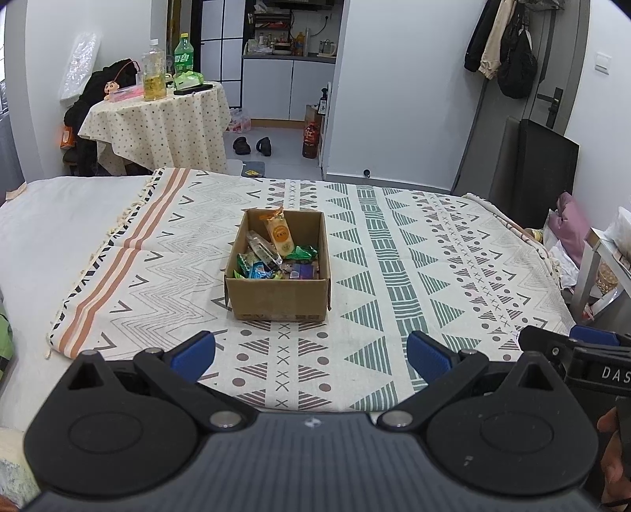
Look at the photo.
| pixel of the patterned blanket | (x=394, y=255) |
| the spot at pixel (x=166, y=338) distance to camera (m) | 0.415 |
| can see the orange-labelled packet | true |
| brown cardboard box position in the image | (x=278, y=299) |
